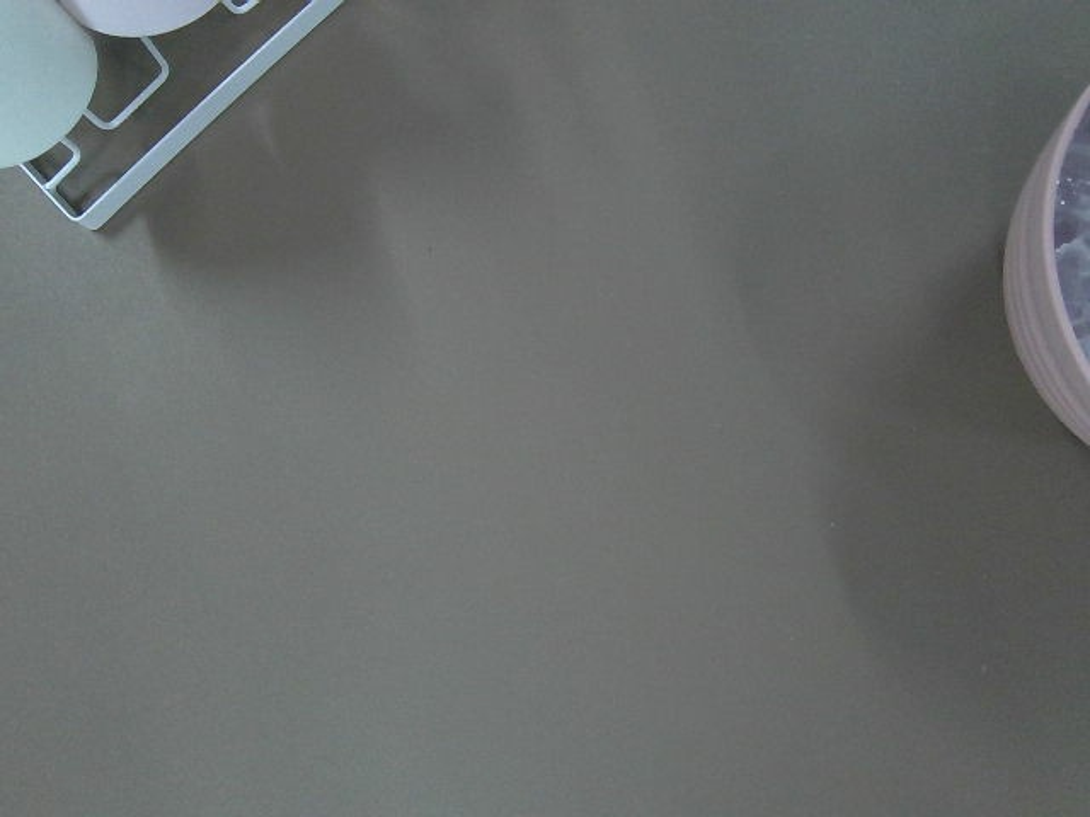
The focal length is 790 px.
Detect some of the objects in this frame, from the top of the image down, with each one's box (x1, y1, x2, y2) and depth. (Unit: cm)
1. white dish rack: [22, 0, 344, 230]; 39.7 cm
2. pink bowl: [1003, 89, 1090, 444]; 29.2 cm

